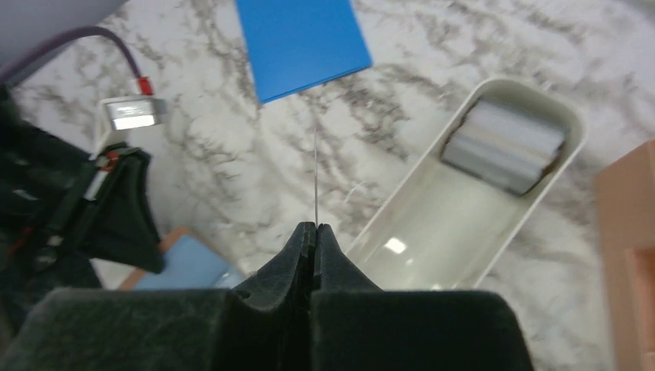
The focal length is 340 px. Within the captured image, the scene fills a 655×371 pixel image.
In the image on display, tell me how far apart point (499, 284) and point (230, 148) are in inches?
13.77

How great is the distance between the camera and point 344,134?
0.413 meters

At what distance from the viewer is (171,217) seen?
0.424m

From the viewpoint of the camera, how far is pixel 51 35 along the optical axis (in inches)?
22.60

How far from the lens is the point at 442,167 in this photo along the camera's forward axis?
0.377 metres

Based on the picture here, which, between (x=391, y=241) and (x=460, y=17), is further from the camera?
(x=460, y=17)

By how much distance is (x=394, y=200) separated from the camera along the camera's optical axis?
373mm

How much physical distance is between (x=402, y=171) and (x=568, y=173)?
172mm

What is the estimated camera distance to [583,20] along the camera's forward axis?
0.400 m

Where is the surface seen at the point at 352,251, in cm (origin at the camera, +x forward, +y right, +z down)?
(36.6, 2.5, 7.0)

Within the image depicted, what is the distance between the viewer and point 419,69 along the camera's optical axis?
42.2cm

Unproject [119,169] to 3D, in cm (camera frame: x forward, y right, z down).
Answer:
(30.6, -19.3, -1.6)

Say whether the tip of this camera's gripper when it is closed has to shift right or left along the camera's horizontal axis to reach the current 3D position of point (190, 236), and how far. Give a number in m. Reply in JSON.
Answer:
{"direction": "left", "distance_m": 0.143}

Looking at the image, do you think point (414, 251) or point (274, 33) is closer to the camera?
point (414, 251)

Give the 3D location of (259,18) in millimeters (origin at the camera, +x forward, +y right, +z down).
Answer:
(487, -102, -246)

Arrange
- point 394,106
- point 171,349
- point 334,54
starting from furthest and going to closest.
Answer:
point 334,54 > point 394,106 > point 171,349

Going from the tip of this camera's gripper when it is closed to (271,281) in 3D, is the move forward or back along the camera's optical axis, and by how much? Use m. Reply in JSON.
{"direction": "back", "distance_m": 0.067}

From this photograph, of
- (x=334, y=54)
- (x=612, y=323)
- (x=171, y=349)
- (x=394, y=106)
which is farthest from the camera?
(x=334, y=54)

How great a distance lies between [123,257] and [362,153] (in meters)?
0.275

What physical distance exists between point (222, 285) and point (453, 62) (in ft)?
1.271

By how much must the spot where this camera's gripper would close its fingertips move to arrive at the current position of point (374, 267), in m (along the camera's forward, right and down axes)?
(0.208, 0.053, 0.067)

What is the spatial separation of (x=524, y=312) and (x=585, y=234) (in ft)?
0.328

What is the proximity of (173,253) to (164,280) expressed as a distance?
3.0 cm

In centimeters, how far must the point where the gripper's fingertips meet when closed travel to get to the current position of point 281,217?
25.2

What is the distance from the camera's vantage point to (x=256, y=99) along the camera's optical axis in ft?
1.496

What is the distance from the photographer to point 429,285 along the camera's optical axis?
0.341 m

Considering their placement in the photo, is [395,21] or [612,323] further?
[395,21]
